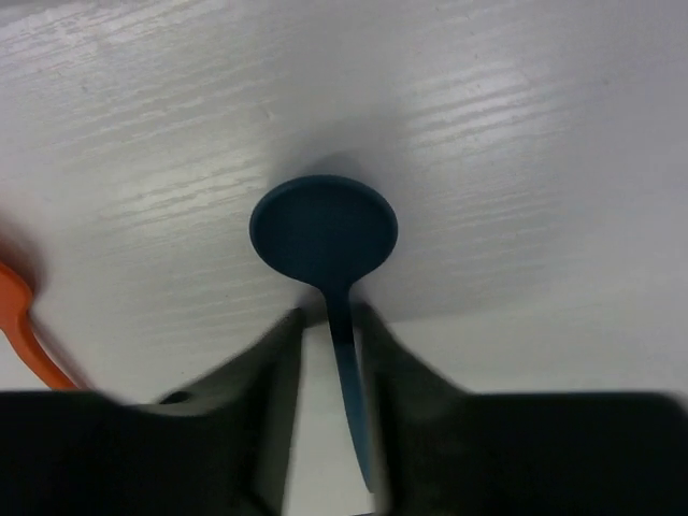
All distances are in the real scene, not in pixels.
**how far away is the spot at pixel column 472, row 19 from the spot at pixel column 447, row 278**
The distance is about 74 mm.

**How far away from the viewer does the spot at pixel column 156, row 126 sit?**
Roughly 111 mm from the viewpoint.

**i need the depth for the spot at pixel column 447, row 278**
Somewhere near 137 mm.

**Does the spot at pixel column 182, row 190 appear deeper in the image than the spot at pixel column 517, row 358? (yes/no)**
No

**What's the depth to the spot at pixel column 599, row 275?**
It's roughly 135 mm from the lens.

